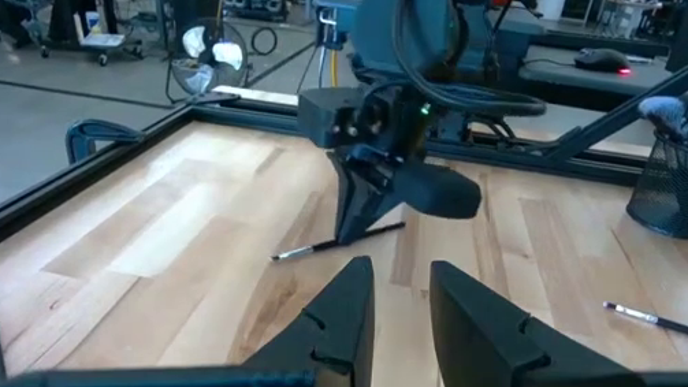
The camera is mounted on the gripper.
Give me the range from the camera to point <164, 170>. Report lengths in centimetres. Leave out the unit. 50.9
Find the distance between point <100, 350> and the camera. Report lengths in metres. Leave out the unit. 0.285
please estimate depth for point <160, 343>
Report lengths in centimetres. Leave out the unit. 29.3
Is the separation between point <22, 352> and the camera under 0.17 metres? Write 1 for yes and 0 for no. 0
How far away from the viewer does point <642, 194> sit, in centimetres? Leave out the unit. 47.8
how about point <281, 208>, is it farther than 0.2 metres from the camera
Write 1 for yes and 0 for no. 1
